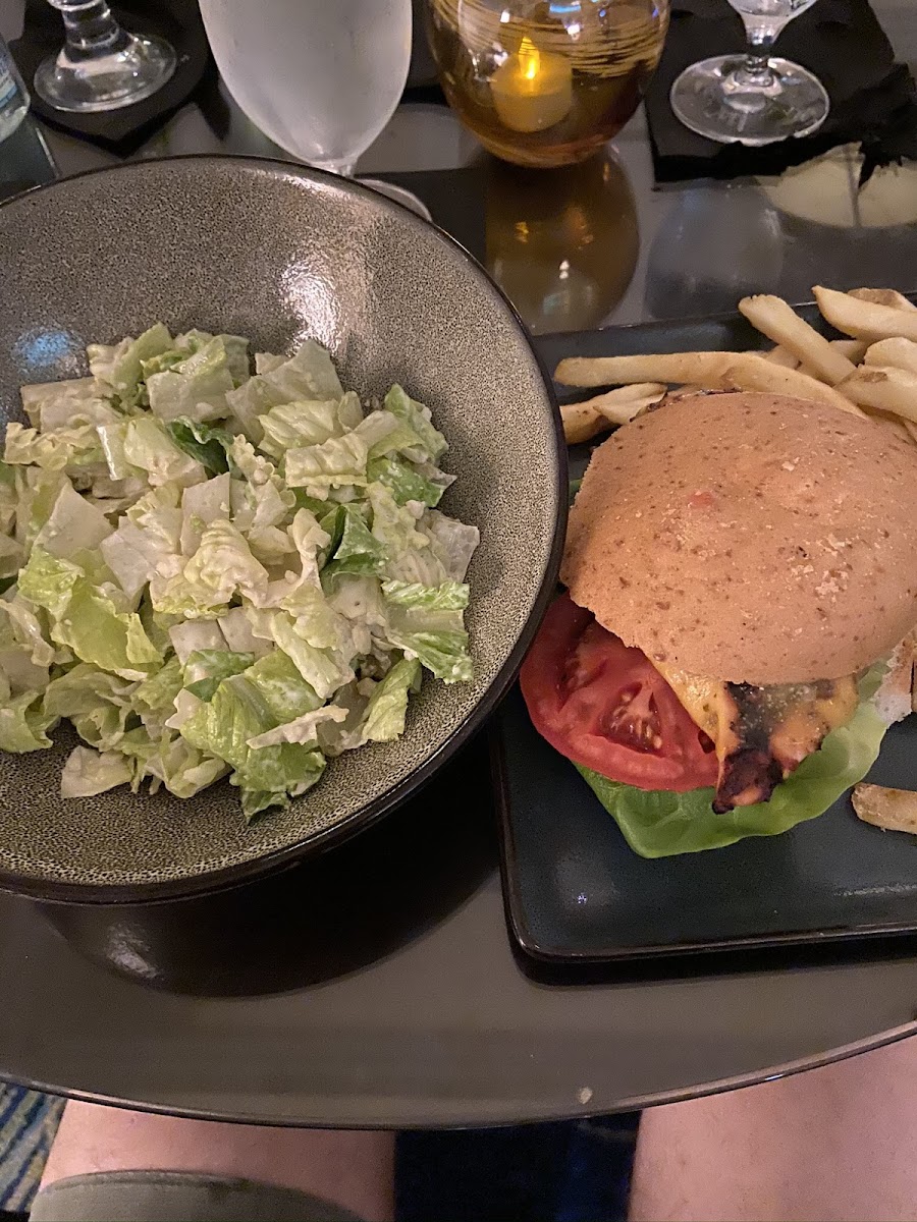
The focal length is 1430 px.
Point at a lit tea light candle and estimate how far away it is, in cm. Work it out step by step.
Location: (532, 88)
Endpoints: (519, 130), (544, 51)
Size in the image = √((544 − 519)² + (130 − 51)²) = 83 px
Physical size ≈ 3.4 cm
Depth = focal length × physical size / size in the image = 1430 × 3.4 / 83 = 58.6 cm
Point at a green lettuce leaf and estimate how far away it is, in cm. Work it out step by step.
Location: (759, 819)
Endpoints: (623, 831), (876, 756)
Size in the image = √((876 − 623)² + (831 − 756)²) = 264 px
Physical size ≈ 8.4 cm
Depth = focal length × physical size / size in the image = 1430 × 8.4 / 264 = 45.5 cm
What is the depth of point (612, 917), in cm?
43.9
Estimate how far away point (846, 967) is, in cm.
42.8
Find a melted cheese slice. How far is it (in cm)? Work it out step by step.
Location: (760, 726)
Endpoints: (695, 723), (851, 716)
Size in the image = √((851 − 695)² + (723 − 716)²) = 156 px
Physical size ≈ 4.9 cm
Depth = focal length × physical size / size in the image = 1430 × 4.9 / 156 = 44.9 cm
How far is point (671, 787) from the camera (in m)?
0.451
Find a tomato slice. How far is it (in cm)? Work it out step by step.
Location: (610, 707)
Endpoints: (537, 635), (701, 787)
Size in the image = √((701 − 537)² + (787 − 635)²) = 224 px
Physical size ≈ 7.3 cm
Depth = focal length × physical size / size in the image = 1430 × 7.3 / 224 = 46.6 cm
